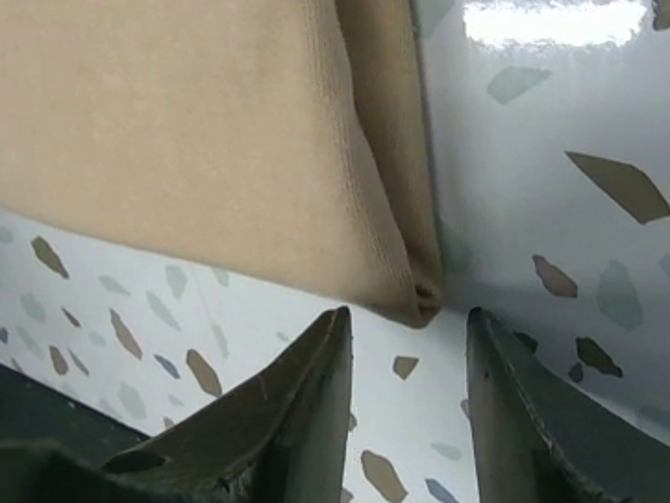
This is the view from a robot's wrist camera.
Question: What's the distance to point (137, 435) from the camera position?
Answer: 30 cm.

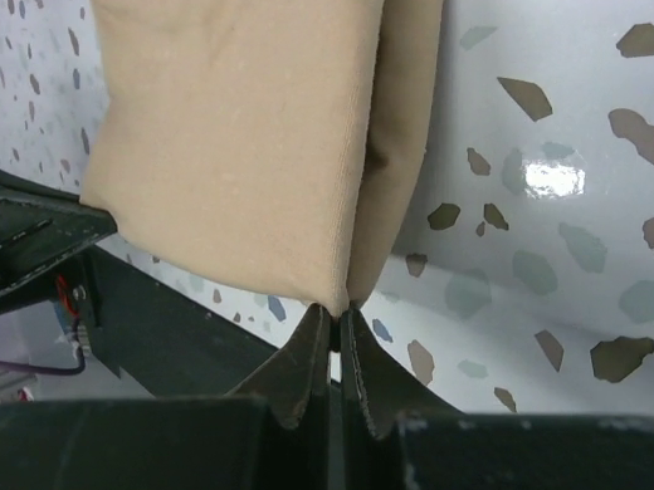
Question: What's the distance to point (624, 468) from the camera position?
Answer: 3 cm.

